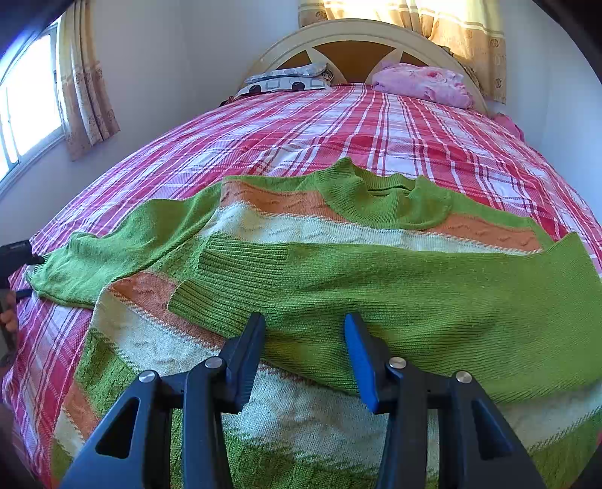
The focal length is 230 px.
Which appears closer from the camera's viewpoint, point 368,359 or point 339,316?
point 368,359

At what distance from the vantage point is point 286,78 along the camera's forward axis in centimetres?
106.8

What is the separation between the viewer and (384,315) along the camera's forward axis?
0.116 m

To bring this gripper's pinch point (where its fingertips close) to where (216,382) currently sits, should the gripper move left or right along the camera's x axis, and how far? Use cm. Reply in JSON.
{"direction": "left", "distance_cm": 3.0}

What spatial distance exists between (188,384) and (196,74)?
2.299 metres

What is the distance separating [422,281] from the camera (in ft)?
0.425

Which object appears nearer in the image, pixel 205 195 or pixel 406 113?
pixel 205 195

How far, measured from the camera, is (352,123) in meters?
0.423

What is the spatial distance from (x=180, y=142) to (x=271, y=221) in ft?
1.693

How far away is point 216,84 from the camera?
4.682 feet

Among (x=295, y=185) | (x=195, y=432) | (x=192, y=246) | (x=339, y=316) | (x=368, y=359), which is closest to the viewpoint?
(x=195, y=432)

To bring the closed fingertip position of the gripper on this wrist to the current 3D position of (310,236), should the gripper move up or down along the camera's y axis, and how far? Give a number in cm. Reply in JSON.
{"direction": "up", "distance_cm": 5.3}

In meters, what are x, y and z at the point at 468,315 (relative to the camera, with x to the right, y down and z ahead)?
(0.095, 0.032, 0.104)

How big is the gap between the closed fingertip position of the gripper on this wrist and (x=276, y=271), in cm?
3.8

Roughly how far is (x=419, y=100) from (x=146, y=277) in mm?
1162

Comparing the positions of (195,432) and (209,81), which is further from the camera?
(209,81)

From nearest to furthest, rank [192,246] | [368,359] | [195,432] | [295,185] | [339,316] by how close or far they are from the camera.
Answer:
[195,432]
[368,359]
[339,316]
[192,246]
[295,185]

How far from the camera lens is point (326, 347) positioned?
109mm

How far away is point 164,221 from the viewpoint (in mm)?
215

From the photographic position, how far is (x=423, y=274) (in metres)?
0.132

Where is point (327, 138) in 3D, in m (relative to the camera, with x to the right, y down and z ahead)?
(0.042, -0.198, 0.343)

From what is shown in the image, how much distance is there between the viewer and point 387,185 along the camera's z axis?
8.36 inches

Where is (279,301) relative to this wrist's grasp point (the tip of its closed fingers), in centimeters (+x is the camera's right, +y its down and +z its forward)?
(-1.4, -1.3, 0.1)

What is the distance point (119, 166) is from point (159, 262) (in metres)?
0.632

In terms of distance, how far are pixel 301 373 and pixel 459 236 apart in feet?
0.507

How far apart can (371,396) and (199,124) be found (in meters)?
0.916

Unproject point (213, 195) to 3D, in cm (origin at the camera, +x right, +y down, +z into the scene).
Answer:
(-9.8, -7.1, 23.5)
